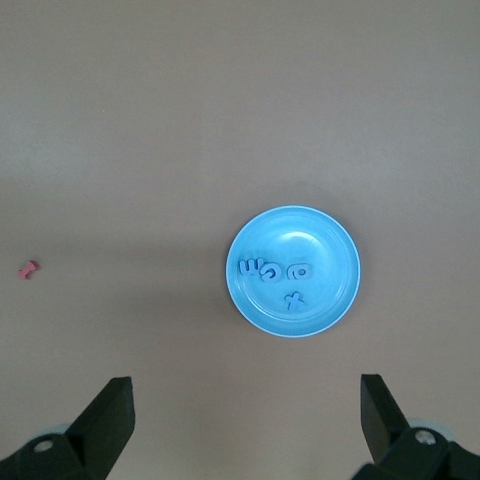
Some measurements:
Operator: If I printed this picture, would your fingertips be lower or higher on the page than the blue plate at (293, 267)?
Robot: lower
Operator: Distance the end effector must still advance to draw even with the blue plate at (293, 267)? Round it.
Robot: approx. 42 cm
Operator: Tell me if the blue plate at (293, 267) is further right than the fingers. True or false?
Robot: true
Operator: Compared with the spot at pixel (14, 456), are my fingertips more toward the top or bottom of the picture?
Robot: top
